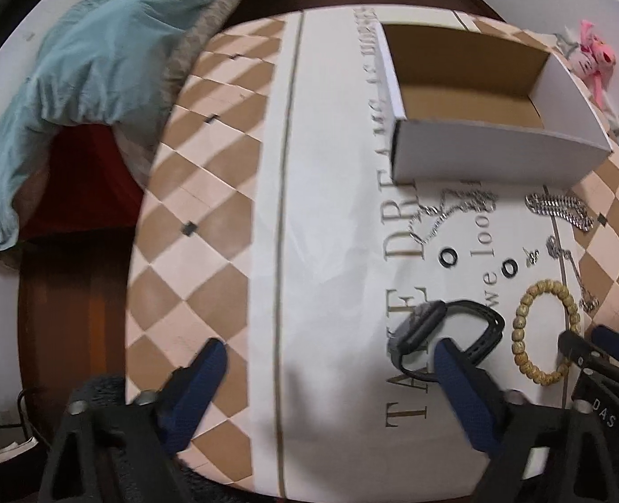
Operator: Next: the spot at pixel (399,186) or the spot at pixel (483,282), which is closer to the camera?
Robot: The spot at pixel (483,282)
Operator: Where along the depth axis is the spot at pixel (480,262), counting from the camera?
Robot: 6.5 in
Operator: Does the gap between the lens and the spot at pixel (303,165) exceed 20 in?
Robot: No
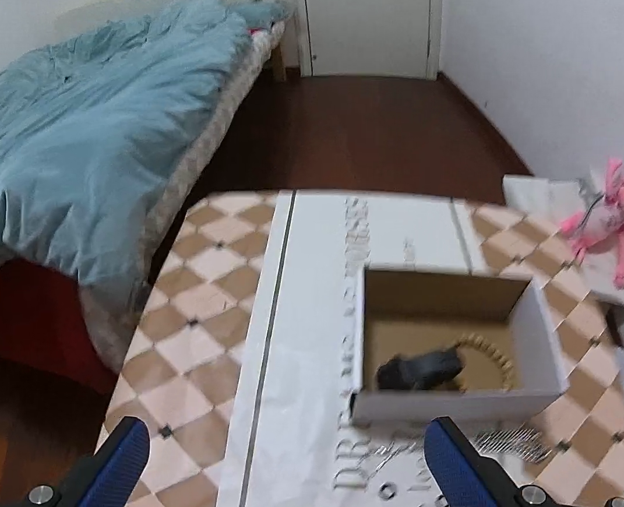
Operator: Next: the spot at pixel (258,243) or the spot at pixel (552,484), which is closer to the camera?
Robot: The spot at pixel (552,484)
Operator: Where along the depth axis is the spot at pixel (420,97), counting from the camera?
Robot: 78.0 in
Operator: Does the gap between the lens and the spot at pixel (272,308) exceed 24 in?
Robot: No
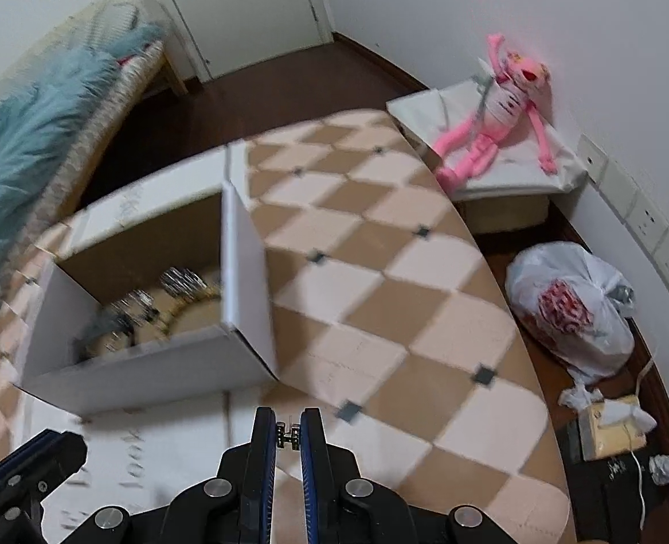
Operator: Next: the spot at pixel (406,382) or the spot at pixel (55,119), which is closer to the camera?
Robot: The spot at pixel (406,382)
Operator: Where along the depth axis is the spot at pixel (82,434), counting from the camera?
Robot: 8.0 in
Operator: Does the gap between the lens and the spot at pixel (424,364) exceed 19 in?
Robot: No
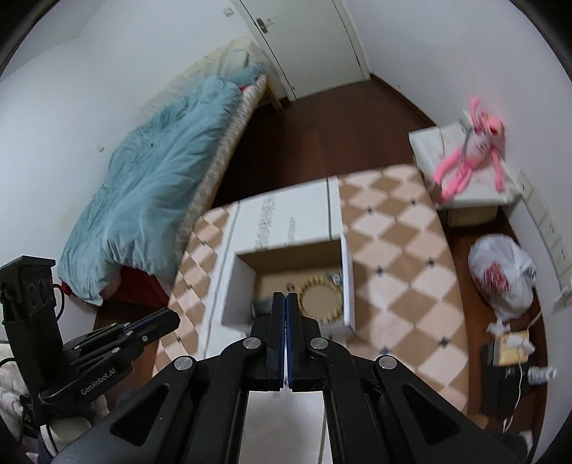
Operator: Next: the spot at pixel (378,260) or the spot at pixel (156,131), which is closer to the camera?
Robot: The spot at pixel (378,260)
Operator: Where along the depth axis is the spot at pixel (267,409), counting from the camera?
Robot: 10.1 in
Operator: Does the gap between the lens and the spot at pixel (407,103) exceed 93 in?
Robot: No
